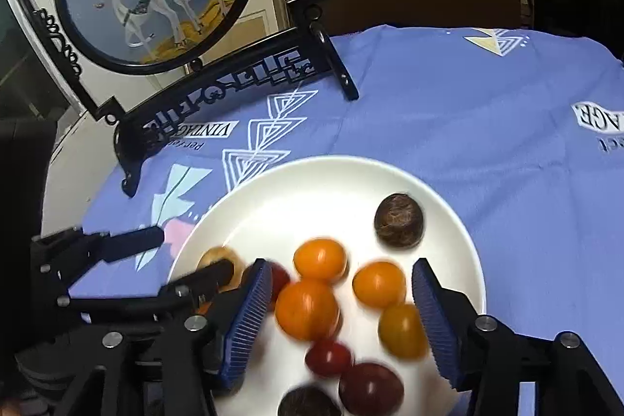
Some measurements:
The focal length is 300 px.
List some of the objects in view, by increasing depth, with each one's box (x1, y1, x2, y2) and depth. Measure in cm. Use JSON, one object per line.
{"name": "orange fruit", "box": [378, 303, 429, 360], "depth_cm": 16.1}
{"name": "dark red fruit", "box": [305, 339, 353, 378], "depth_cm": 16.8}
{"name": "orange fruit", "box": [275, 281, 340, 342], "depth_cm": 18.1}
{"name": "orange fruit", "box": [352, 261, 406, 309], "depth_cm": 18.6}
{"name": "orange fruit", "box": [293, 238, 347, 283], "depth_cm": 20.8}
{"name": "dark red fruit", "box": [269, 261, 291, 311], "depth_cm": 21.2}
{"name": "dark brown mushroom", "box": [374, 193, 424, 249], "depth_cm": 21.7}

